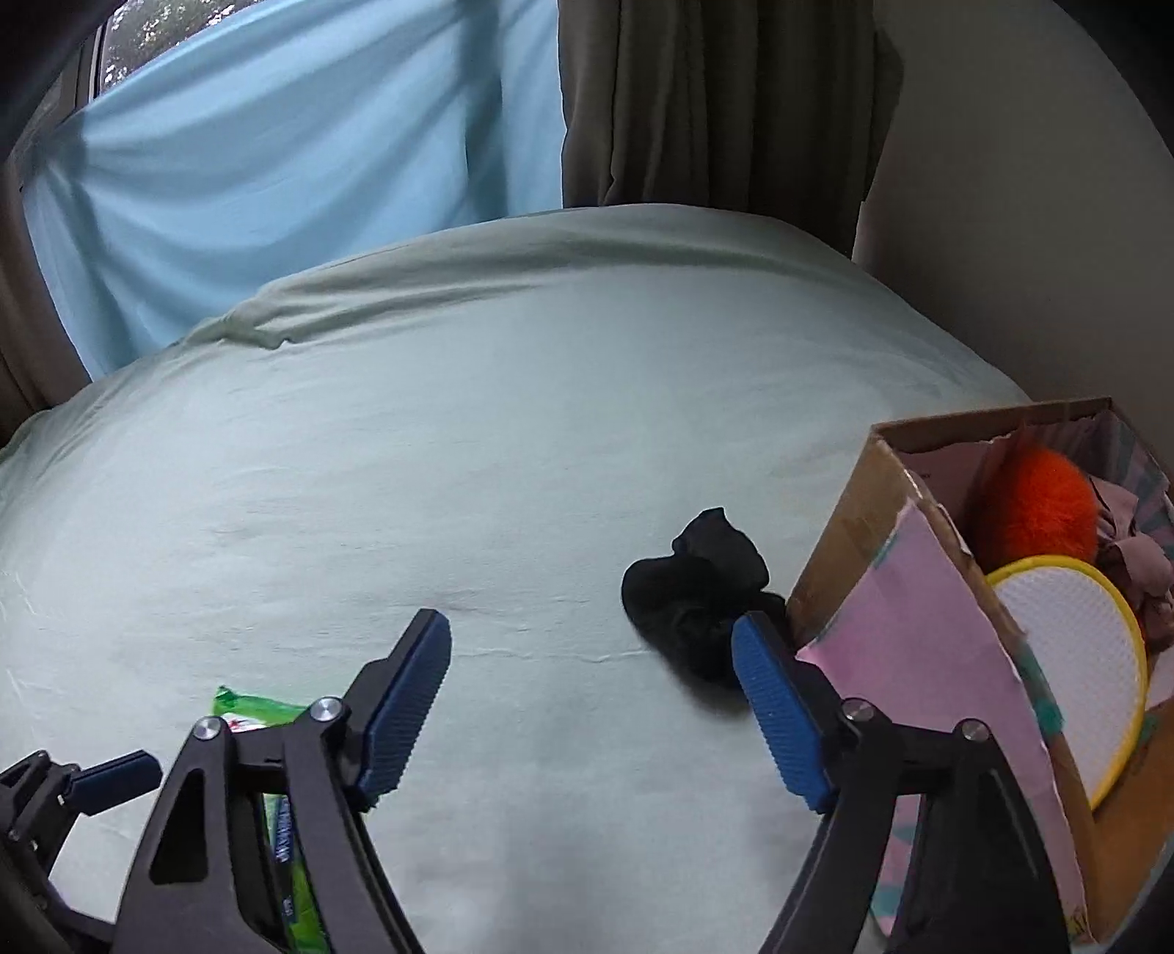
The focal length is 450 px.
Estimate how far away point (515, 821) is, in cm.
12.0
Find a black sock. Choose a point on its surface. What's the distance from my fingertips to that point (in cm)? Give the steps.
Where the fingertips would meet: at (591, 620), depth ≈ 12.9 cm
Black sock: at (697, 602), depth ≈ 15.8 cm
Forward = object depth - fingertip depth = 15.8 - 12.9 = 2.9 cm
Right of the fingertips ≈ 3.9 cm
Down from the fingertips ≈ 0.2 cm
Total distance = √(forward² + right² + down²) = √(2.9² + 3.9² + 0.2²) = 4.9 cm
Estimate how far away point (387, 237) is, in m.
0.66
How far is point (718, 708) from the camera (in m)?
0.15
